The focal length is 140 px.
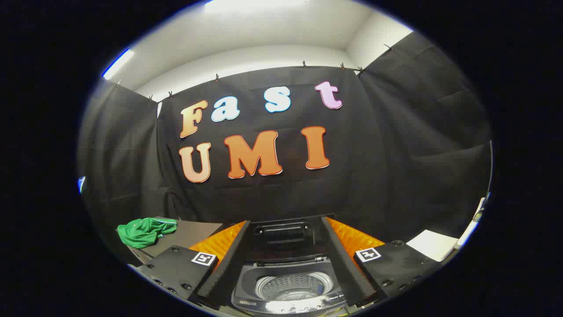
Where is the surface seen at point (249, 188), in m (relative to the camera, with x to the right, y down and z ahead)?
(-0.239, 0.186, 0.964)

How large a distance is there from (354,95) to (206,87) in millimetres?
1308

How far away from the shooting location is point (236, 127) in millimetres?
980

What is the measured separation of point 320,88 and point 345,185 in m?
0.875

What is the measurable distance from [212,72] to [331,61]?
48.31 inches

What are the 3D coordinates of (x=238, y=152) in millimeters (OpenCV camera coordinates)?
(-322, -94, 971)

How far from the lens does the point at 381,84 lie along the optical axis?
2.814 ft

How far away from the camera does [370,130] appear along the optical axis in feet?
3.065

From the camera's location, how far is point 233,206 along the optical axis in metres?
0.966

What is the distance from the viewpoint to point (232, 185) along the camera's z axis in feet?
3.181

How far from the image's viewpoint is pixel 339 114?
3.162 feet

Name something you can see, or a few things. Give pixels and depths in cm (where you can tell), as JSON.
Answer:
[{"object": "grey table", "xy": [198, 233], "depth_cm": 36.9}, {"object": "crumpled green garment", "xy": [143, 231]}, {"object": "small top-loading washing machine", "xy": [288, 288]}]

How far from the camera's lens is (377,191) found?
918mm

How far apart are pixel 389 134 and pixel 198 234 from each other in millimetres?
1334

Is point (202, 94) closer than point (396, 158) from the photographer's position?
No

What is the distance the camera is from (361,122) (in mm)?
947
